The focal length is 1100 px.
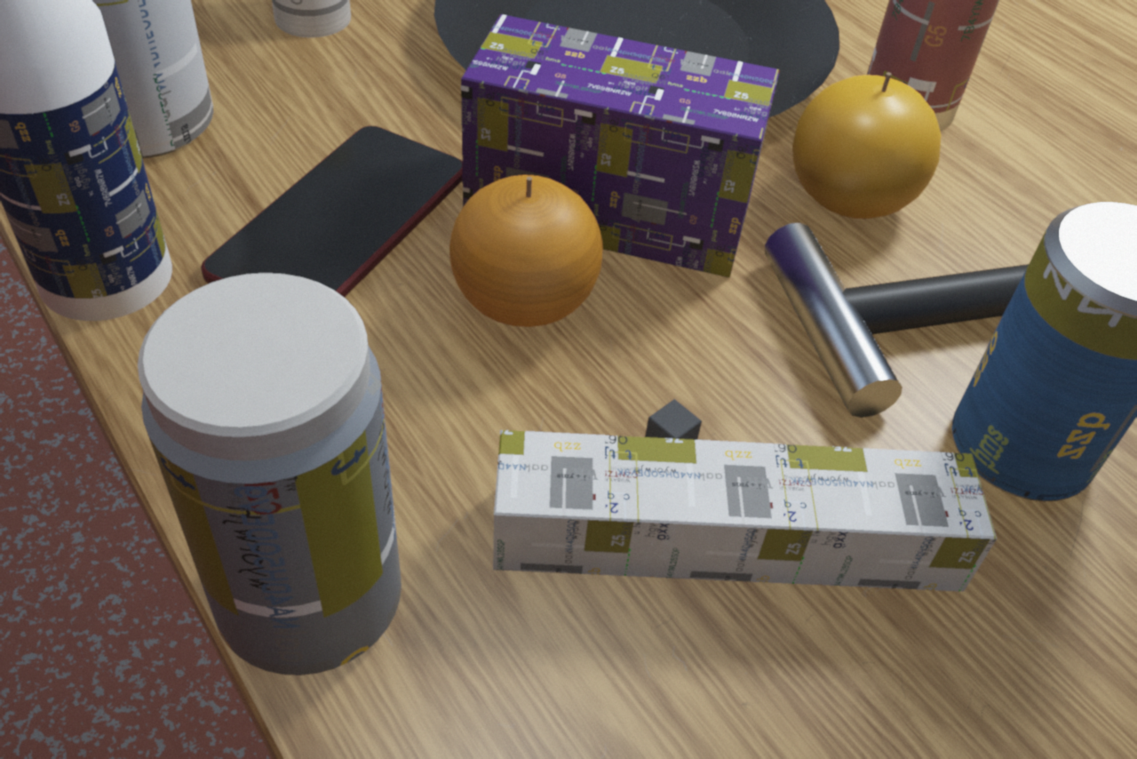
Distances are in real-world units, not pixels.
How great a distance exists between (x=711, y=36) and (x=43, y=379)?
1034mm

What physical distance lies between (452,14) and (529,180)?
252mm

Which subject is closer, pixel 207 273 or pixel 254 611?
pixel 254 611

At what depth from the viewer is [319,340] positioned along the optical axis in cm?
33.1

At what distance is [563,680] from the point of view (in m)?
0.42

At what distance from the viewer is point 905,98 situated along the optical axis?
22.54 inches

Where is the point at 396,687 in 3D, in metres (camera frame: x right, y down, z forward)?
(-0.065, 0.116, 0.414)

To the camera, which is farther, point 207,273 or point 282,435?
point 207,273

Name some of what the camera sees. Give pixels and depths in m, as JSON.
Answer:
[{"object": "can", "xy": [1059, 362], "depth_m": 0.431}]

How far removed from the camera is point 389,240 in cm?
56.9

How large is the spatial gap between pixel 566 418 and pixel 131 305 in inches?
8.60

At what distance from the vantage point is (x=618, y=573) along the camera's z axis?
17.74 inches

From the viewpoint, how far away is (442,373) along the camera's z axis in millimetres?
521

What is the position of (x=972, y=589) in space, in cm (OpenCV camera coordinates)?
(16.8, 8.8, 45.8)

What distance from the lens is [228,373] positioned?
320mm

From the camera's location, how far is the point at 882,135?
1.843ft

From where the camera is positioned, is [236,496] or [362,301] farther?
[362,301]

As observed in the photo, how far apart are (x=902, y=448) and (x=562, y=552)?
0.572ft
